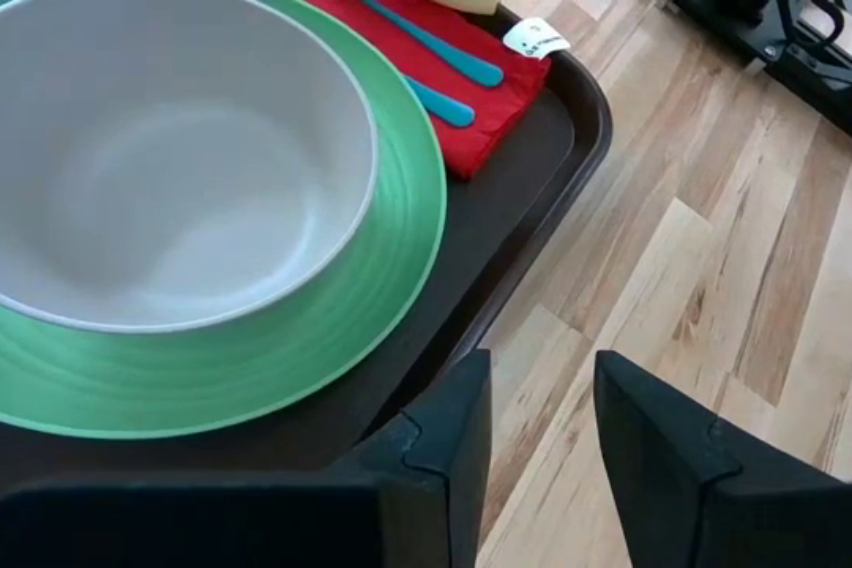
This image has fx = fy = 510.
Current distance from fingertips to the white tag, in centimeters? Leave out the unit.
33.0

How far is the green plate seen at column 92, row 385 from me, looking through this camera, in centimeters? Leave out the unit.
20.6

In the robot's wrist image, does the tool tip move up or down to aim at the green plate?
down

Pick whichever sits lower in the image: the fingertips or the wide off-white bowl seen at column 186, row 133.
The fingertips.

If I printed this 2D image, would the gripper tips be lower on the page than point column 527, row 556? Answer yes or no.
No.

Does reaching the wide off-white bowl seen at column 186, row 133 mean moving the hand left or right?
left

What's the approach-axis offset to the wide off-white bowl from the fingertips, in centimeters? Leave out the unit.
18.6

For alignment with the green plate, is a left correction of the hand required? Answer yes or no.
Yes.

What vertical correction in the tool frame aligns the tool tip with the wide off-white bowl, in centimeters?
4.2 up

